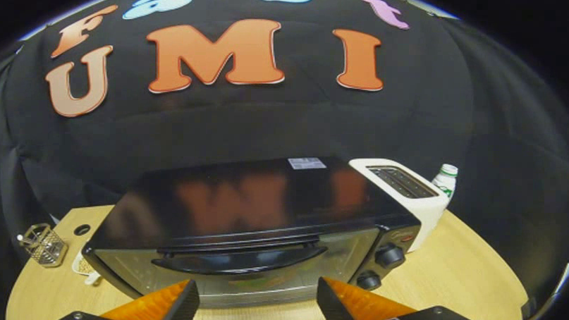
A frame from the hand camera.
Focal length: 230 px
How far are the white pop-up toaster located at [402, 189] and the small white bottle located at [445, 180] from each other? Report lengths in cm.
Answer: 14.7 cm
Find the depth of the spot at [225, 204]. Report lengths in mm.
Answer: 253 mm
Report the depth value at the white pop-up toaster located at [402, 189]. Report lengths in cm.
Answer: 39.1 cm
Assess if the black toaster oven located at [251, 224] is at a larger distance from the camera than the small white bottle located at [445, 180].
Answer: No
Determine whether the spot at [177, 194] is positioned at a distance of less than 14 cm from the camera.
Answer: No
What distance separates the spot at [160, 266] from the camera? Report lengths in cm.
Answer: 16.8 cm
